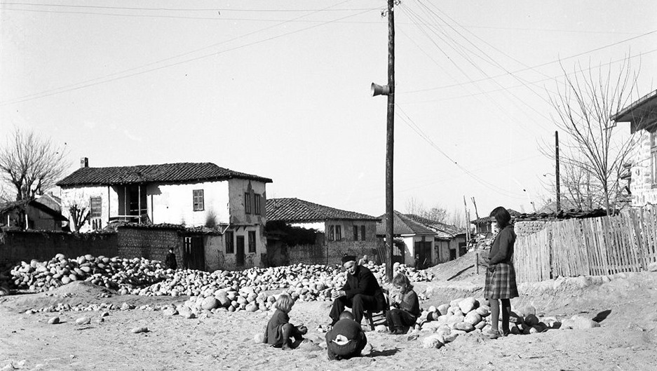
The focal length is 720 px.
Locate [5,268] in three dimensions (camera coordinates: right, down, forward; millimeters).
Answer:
(-10993, 2814, 24516)

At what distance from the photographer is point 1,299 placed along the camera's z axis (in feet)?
67.9

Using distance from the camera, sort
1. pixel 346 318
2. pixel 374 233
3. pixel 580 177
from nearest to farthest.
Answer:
pixel 346 318, pixel 580 177, pixel 374 233

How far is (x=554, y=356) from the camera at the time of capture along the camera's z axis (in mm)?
8281

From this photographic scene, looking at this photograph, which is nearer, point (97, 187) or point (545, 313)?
point (545, 313)

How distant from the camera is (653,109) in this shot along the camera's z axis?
65.0 feet

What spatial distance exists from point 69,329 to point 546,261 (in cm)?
1030

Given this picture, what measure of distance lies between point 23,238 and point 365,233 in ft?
103

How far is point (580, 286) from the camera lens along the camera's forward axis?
13859 millimetres

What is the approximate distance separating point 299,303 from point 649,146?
1130 centimetres

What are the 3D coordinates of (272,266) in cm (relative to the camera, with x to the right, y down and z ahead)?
(-353, 507, 4531)

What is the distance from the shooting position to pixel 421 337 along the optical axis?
10.7 m

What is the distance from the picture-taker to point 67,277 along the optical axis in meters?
23.9

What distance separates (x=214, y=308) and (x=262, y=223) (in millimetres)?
28450

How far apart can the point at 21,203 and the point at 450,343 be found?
3699cm

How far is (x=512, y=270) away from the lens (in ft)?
31.9

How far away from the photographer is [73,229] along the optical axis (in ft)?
139

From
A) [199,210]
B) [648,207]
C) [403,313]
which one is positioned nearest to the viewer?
[403,313]

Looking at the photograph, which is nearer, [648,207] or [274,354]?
[274,354]

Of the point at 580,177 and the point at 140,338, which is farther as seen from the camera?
the point at 580,177

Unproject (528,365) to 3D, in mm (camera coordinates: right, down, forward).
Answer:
(2224, 2006, 8023)

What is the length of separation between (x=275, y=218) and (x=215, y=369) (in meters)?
40.9

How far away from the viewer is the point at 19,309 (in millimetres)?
18781
